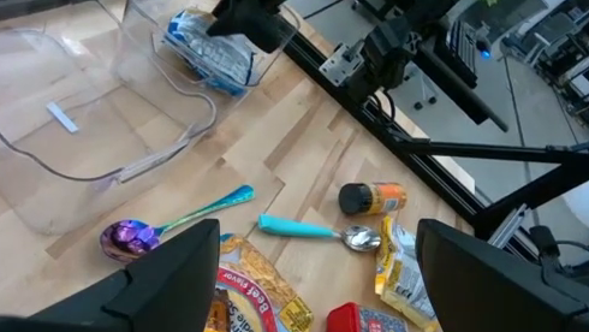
Find the distance between the surface at column 500, row 15 and the camera.
(A) 5.262 m
(B) 2.829 m
(C) 9.790 m
Answer: (B) 2.829 m
Which is nearer to the camera, would you say: the surface at column 495, row 314 or the surface at column 435, row 177?
(A) the surface at column 495, row 314
(B) the surface at column 435, row 177
Answer: (A) the surface at column 495, row 314
Say which is nearer to the lens: the surface at column 542, row 37 or the surface at column 263, row 138.
(A) the surface at column 542, row 37
(B) the surface at column 263, row 138
Answer: (B) the surface at column 263, row 138
What's the z-distance of the surface at column 482, row 270 from the camera?
(A) 0.126 m
(B) 0.078 m
(C) 0.205 m
Answer: (B) 0.078 m
What depth does the camera see the surface at column 146, row 264 at?
(A) 0.075 m
(B) 0.038 m
Answer: (A) 0.075 m
What distance separates the surface at column 435, row 177 from the surface at column 542, row 37?
(A) 8.587 m
(B) 2.769 m
(C) 4.876 m
Answer: (C) 4.876 m
